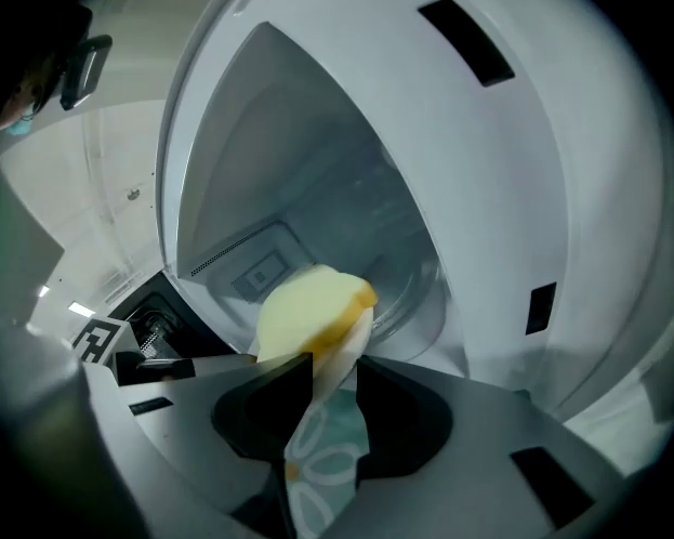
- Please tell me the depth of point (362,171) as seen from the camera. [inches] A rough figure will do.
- 11 inches.
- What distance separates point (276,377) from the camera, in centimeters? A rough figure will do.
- 6 centimeters.
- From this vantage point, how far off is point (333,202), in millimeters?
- 323 millimeters.
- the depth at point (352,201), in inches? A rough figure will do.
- 12 inches.
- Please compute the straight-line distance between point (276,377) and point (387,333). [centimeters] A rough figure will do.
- 9 centimeters.
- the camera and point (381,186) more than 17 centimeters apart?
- Yes.
